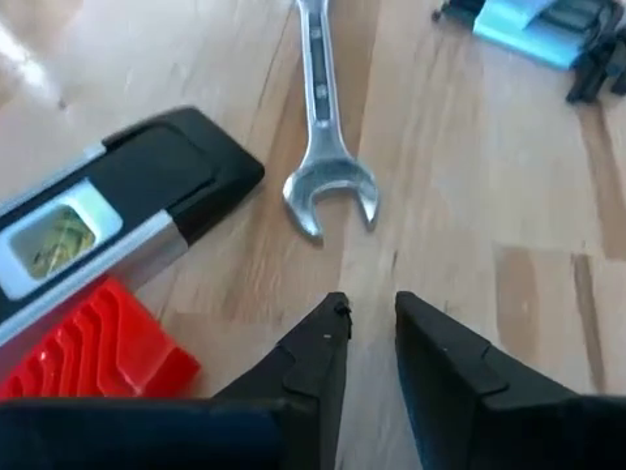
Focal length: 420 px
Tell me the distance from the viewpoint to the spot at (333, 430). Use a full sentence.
The distance between the lens and the spot at (333, 430) is 0.070 m.

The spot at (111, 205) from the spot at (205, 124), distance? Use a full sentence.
The segment joining the spot at (111, 205) and the spot at (205, 124) has a length of 0.038 m.

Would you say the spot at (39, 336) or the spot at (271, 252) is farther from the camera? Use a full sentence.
Checking the spot at (39, 336) against the spot at (271, 252), the farther from the camera turns out to be the spot at (271, 252).

